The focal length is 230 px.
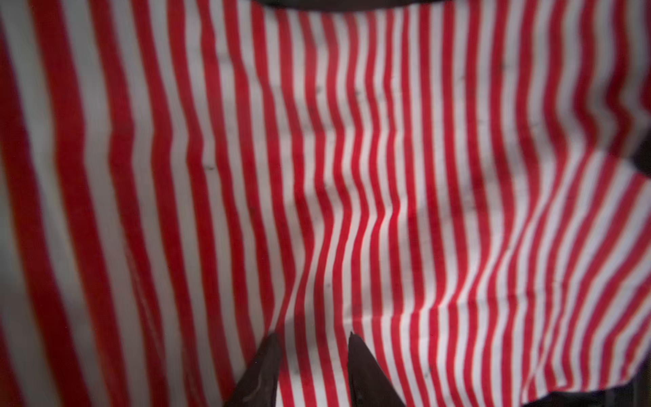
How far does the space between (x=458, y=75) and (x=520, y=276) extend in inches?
3.83

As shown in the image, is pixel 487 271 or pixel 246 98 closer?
pixel 246 98

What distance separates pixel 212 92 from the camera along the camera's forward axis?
0.086 m

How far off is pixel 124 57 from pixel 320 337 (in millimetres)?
133

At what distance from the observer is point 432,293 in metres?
0.116

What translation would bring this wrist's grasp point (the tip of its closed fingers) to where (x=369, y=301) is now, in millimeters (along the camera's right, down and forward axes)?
(28, -10, 21)

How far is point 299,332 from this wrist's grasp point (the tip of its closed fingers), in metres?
0.020

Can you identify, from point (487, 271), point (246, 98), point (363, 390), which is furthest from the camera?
point (487, 271)

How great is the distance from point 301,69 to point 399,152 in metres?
0.052

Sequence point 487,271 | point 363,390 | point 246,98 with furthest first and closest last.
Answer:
point 487,271 → point 246,98 → point 363,390

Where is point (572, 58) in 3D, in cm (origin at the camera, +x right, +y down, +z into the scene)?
(10.8, -6.1, 9.5)

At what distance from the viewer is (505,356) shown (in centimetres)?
12.6

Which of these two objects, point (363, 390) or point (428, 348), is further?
point (428, 348)

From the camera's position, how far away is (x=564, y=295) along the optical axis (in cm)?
11.9

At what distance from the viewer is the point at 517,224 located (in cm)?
10.6

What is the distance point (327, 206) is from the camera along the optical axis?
0.337ft

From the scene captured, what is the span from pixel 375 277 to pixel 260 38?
0.108 metres

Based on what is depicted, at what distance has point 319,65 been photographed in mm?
90

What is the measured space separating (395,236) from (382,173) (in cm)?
2.9

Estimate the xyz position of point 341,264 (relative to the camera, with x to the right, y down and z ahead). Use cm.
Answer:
(1.3, 2.2, 11.0)

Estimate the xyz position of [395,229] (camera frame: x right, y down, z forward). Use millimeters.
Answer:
(38, 6, 108)

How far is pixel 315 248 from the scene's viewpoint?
0.348 ft

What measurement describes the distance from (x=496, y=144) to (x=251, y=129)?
10.8 centimetres

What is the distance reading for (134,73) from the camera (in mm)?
79

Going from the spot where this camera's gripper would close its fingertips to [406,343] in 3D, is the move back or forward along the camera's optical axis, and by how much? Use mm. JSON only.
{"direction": "forward", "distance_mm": 29}

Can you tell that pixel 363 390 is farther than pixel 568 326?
No

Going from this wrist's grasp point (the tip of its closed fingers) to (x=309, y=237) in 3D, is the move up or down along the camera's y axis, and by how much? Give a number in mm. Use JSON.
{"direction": "up", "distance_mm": 41}
